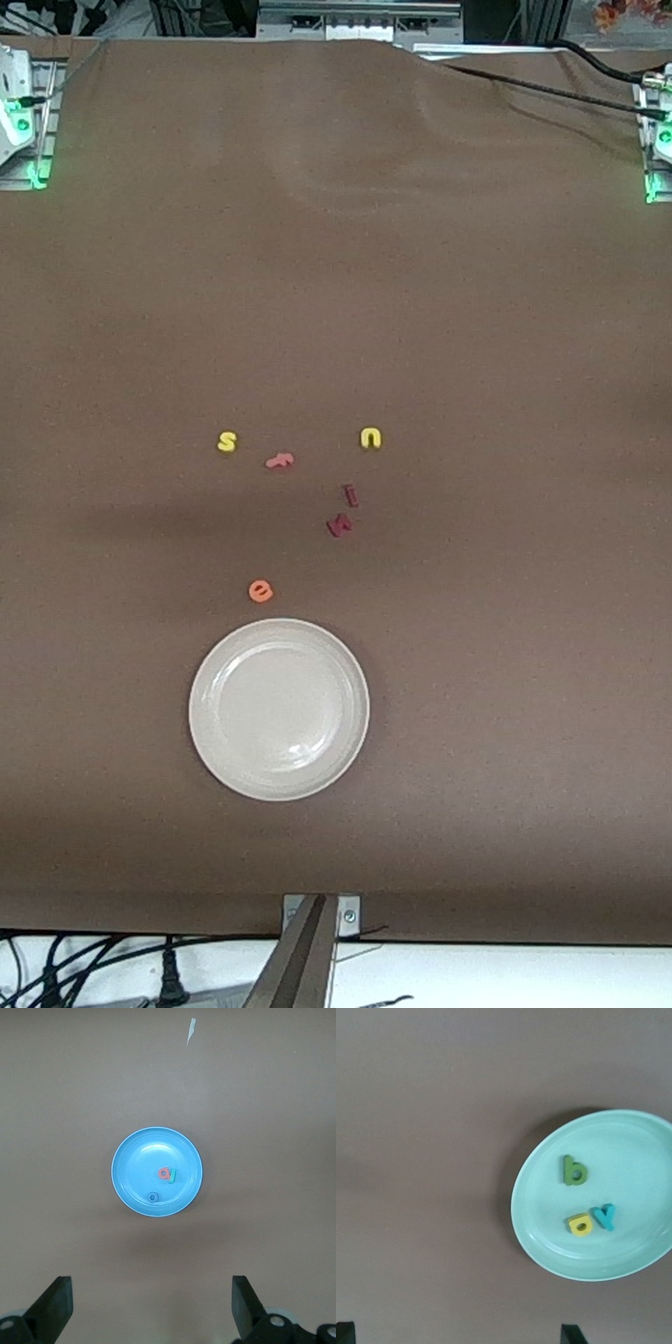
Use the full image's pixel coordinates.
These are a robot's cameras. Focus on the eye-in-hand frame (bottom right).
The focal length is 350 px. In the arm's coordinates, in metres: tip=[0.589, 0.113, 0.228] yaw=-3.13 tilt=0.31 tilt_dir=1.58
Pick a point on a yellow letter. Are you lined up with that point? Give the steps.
Yellow letter: at (582, 1226)
Where the gripper would land: (471, 1171)
Error right in the picture ≈ 0.126 m
Error up in the picture ≈ -0.067 m
Picture right, in the arm's axes = (cos(yaw), sin(yaw)) = (cos(-3.13), sin(-3.13)) = (-1.000, -0.012)
Picture up, in the arm's axes = (-sin(yaw), cos(yaw)) = (0.012, -1.000)
Move = error right × picture right + error up × picture up = 0.126 × (-1.000, -0.012) + (-0.067) × (0.012, -1.000) = (-0.127, 0.065) m
Target = tip + move = (0.589, 0.113) + (-0.127, 0.065) = (0.462, 0.178) m
Length of the move = √((-0.127)² + 0.065²) = 0.143 m
Lined up (within 0.02 m)? 0.143 ≥ 0.02, so no
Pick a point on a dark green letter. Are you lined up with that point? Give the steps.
Dark green letter: at (574, 1171)
Where the gripper would land: (471, 1171)
Error right in the picture ≈ 0.109 m
Error up in the picture ≈ 0.001 m
Picture right, in the arm's axes = (cos(yaw), sin(yaw)) = (cos(-3.13), sin(-3.13)) = (-1.000, -0.012)
Picture up, in the arm's axes = (-sin(yaw), cos(yaw)) = (0.012, -1.000)
Move = error right × picture right + error up × picture up = 0.109 × (-1.000, -0.012) + 0.001 × (0.012, -1.000) = (-0.109, -0.002) m
Target = tip + move = (0.589, 0.113) + (-0.109, -0.002) = (0.480, 0.111) m
Length of the move = √((-0.109)² + (-0.002)²) = 0.109 m
Lined up (within 0.02 m)? 0.109 ≥ 0.02, so no
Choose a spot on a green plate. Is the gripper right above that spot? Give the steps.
Green plate: at (663, 1145)
Where the gripper would land: (471, 1171)
Error right in the picture ≈ 0.195 m
Error up in the picture ≈ 0.031 m
Picture right, in the arm's axes = (cos(yaw), sin(yaw)) = (cos(-3.13), sin(-3.13)) = (-1.000, -0.012)
Picture up, in the arm's axes = (-sin(yaw), cos(yaw)) = (0.012, -1.000)
Move = error right × picture right + error up × picture up = 0.195 × (-1.000, -0.012) + 0.031 × (0.012, -1.000) = (-0.195, -0.033) m
Target = tip + move = (0.589, 0.113) + (-0.195, -0.033) = (0.394, 0.080) m
Length of the move = √((-0.195)² + (-0.033)²) = 0.198 m
Lined up (within 0.02 m)? 0.198 ≥ 0.02, so no
